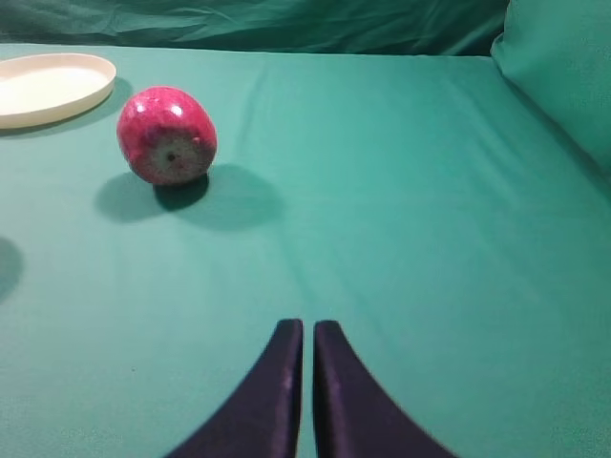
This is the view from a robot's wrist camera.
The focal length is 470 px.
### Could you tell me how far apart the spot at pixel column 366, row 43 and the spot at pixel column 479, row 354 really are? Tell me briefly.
~54.5 cm

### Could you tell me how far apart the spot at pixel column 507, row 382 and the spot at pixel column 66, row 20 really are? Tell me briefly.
~76.9 cm

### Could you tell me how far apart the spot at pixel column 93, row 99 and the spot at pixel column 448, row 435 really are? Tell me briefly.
~48.5 cm

